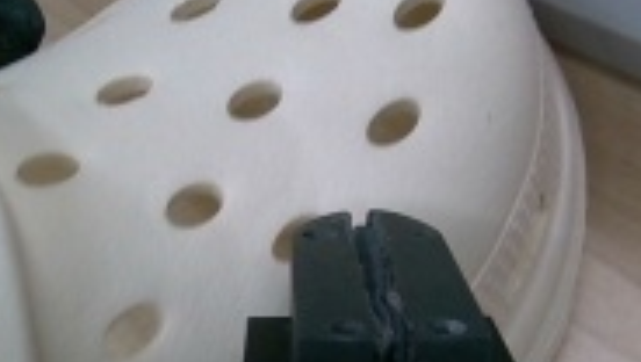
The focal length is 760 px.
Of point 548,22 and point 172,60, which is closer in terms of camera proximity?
point 172,60

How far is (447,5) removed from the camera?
4.49 inches

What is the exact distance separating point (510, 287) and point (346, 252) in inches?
1.65

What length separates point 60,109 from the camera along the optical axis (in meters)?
0.101

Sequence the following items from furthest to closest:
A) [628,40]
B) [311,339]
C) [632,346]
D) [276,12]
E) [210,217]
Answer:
[628,40], [632,346], [276,12], [210,217], [311,339]

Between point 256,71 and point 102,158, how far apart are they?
2.6 centimetres

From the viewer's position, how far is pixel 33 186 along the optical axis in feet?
0.302

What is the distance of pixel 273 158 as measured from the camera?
0.325 ft

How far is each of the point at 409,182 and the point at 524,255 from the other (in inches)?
1.28

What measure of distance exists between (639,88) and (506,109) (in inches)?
3.61

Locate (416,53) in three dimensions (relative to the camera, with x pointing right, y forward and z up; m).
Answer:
(0.013, 0.109, 0.018)

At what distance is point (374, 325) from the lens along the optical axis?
7.7 centimetres

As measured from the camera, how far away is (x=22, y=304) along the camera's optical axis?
75 mm

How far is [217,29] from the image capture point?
11.6cm

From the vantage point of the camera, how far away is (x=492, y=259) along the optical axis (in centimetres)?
10.6

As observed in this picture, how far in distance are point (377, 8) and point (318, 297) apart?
52 mm

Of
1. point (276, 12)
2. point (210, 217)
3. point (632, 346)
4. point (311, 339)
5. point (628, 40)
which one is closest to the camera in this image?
point (311, 339)

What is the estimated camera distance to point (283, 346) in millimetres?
83

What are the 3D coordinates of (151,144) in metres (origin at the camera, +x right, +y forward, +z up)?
(-0.022, 0.098, 0.005)

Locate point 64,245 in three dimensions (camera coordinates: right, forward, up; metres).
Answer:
(-0.029, 0.084, -0.007)

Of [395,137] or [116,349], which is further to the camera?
[395,137]

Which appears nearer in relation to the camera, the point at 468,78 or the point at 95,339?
the point at 95,339

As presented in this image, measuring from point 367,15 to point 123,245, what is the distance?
51mm
